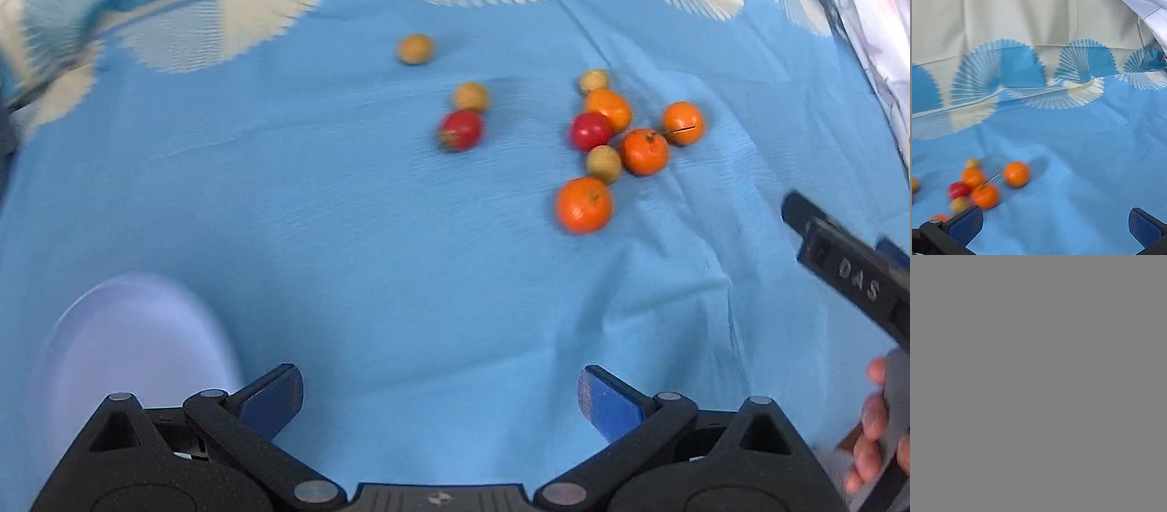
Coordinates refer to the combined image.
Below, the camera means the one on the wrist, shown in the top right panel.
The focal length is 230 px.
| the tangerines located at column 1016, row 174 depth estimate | 31.2 centimeters |
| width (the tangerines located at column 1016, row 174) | 4.0 centimeters |
